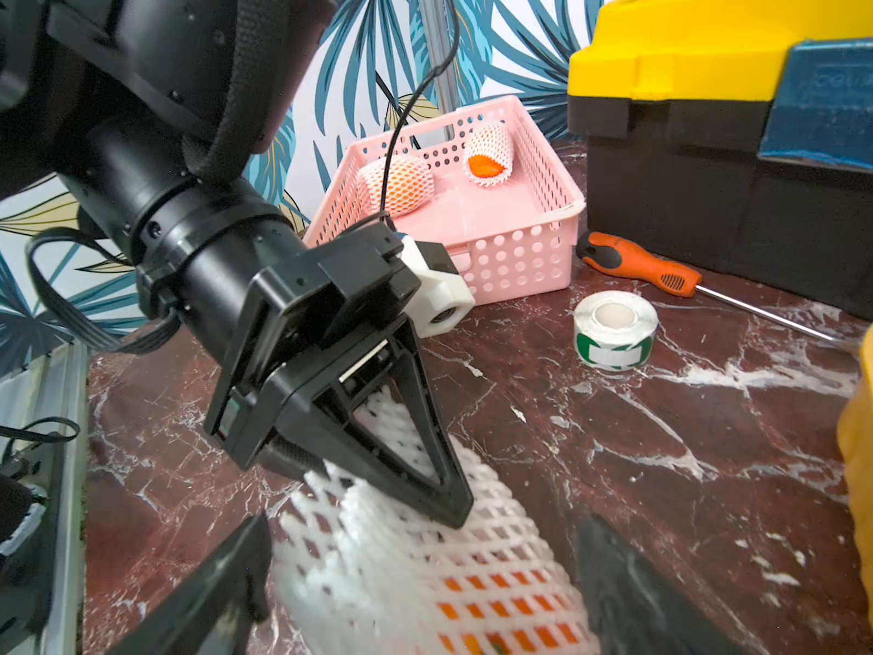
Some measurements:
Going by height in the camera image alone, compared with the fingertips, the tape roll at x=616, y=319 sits higher.
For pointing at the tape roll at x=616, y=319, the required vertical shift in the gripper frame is down.
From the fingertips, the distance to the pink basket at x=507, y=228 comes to 9.2 in.
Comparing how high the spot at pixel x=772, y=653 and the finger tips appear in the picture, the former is lower.
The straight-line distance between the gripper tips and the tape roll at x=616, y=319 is 9.2 in.
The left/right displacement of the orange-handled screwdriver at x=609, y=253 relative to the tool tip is 6.4 in right.
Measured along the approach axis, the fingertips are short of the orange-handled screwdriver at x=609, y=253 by 9.9 in.
